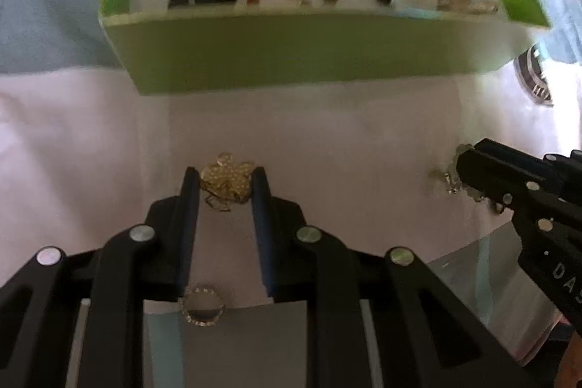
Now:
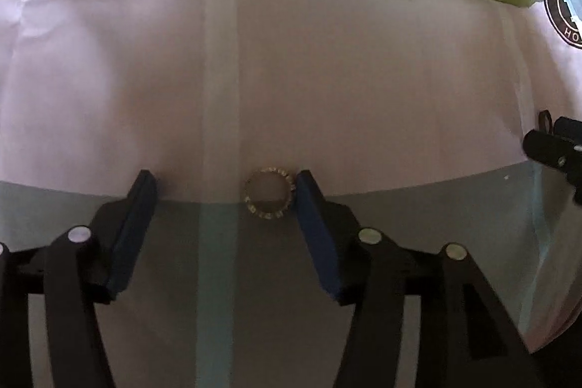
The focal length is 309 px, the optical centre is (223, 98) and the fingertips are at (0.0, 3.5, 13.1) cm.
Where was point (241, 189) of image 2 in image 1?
[179, 303]
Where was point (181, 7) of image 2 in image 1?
[117, 135]
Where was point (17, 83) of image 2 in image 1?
out of view
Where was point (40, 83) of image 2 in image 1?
[4, 203]
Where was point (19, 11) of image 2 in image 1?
out of view
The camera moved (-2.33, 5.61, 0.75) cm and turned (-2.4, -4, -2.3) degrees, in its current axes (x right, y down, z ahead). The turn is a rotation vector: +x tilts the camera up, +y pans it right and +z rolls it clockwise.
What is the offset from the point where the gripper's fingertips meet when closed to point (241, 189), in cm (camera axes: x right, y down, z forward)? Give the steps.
Same point in image 1: (179, 303)
Lens distortion: too large to triangulate
Depth ≈ 12.2 cm
Right of the camera = (x - centre x) × depth / focal length = (241 - 223) × 12.2 / 309 = 0.7 cm
Down from the camera = (y - centre y) × depth / focal length = (189 - 98) × 12.2 / 309 = 3.6 cm
From the fingertips = (right, down, depth) - fingertips = (0.7, 3.6, 12.2) - (0.0, 3.5, 13.1) = (0.7, 0.1, -0.9) cm
If I closed now, would that point be between the fingertips? yes
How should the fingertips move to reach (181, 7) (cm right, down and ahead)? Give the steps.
Same point in image 1: (117, 135)
Lens distortion: small
Corrected for the turn = (117, 135) rotated by (2.4, 4, 2.3) degrees = (140, 118)
Parallax in y = 118 - 7 = 111 px
Pixels from centre = 118 - 98 = 20 px
Depth = (focal length × move down - pixels from centre × move ahead) / parallax = (309 × 5.61 - 20 × 0.75) / 111 = (1733.49 - 15) / 111 = 1718.49 / 111 = 15.5 cm
Right of the camera ≈ -2.2 cm
Down from the camera ≈ -4.7 cm
From the fingertips = (right, down, depth) - fingertips = (-2.2, -4.7, 15.5) - (0.0, 3.5, 13.1) = (-2.2, -8.2, 2.4) cm
If I closed now, would that point be between the fingertips? no
